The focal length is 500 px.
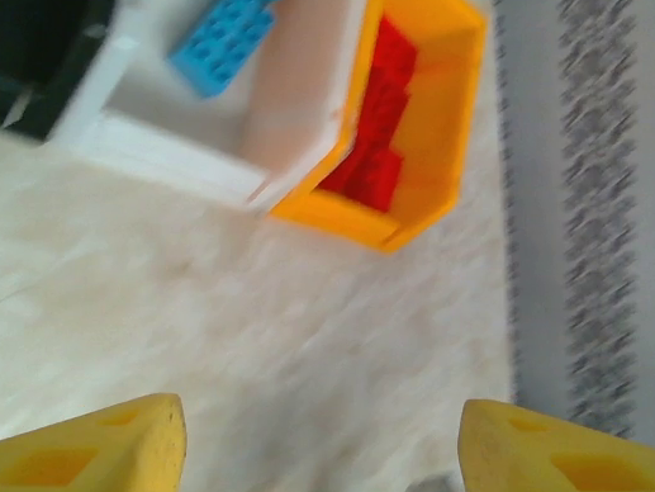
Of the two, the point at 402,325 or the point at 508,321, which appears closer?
the point at 402,325

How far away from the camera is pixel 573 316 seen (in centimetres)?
59.6

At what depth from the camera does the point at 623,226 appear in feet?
1.750

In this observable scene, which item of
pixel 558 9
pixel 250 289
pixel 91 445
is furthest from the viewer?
pixel 558 9

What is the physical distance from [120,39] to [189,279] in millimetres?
150

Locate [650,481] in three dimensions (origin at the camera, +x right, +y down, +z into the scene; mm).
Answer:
(42, 30, 64)

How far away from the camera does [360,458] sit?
0.420 m

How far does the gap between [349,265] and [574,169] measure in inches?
12.69

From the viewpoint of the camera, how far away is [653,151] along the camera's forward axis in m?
0.498

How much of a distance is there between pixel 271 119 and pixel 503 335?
0.404 m

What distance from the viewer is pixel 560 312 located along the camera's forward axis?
605 millimetres

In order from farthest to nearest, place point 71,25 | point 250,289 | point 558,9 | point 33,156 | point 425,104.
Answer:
point 558,9, point 425,104, point 250,289, point 33,156, point 71,25

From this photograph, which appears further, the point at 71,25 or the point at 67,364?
the point at 67,364

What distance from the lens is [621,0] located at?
485 millimetres

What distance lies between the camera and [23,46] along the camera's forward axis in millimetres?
217

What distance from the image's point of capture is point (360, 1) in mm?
269

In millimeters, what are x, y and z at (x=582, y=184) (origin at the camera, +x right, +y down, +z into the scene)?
(283, -68, 553)

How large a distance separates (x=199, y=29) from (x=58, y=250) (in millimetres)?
138

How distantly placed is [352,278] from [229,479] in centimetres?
16.8

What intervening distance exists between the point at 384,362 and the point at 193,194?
22.8 cm

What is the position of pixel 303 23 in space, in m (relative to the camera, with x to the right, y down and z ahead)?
(-0.014, -0.134, 0.296)

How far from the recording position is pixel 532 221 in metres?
0.602

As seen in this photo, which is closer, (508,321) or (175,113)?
(175,113)
